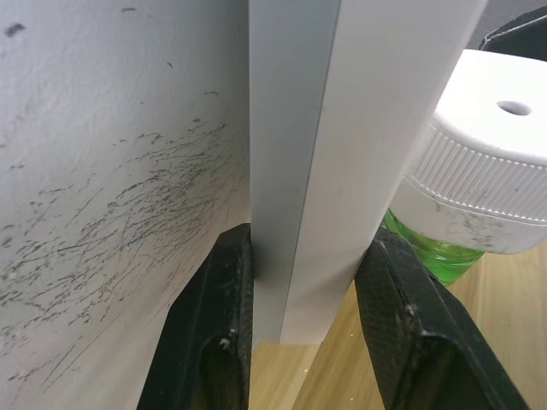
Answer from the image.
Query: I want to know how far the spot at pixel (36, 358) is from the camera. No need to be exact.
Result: 8 cm.
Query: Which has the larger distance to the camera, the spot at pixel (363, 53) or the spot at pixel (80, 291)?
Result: The spot at pixel (80, 291).
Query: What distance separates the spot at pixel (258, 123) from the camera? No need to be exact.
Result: 6 cm.
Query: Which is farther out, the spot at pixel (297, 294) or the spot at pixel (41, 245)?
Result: The spot at pixel (297, 294).
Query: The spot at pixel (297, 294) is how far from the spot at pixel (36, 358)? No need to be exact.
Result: 7 cm.
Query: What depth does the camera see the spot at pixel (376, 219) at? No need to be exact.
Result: 7 cm.
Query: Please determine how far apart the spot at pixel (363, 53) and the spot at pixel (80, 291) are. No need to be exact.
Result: 8 cm.
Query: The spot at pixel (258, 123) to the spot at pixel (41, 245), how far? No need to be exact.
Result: 5 cm.
